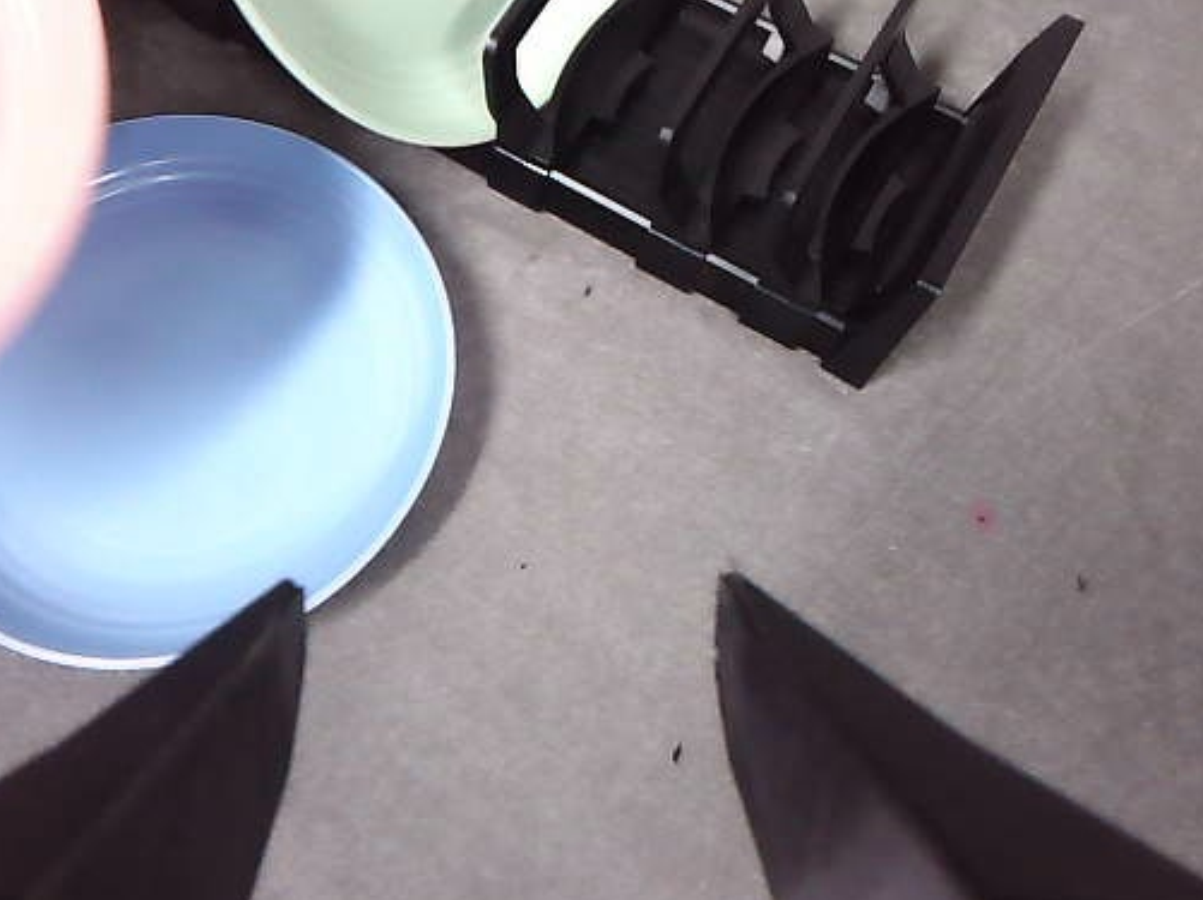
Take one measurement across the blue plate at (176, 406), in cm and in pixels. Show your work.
Physical span ≈ 19.6 cm
Edge pixels: (9, 648), (371, 179)
Span in pixels = √((371 − 9)² + (648 − 179)²) = 592 px
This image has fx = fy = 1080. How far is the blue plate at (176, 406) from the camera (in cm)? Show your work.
Depth = focal length × physical span ÷ span in pixels = 1080 × 19.6 ÷ 592 = 35.8 cm
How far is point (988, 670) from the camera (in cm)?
35.4
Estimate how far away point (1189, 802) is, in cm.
33.9
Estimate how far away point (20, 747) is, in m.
0.346
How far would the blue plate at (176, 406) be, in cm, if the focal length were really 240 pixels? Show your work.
Depth = focal length × physical span ÷ span in pixels = 240 × 19.6 ÷ 592 = 7.9 cm
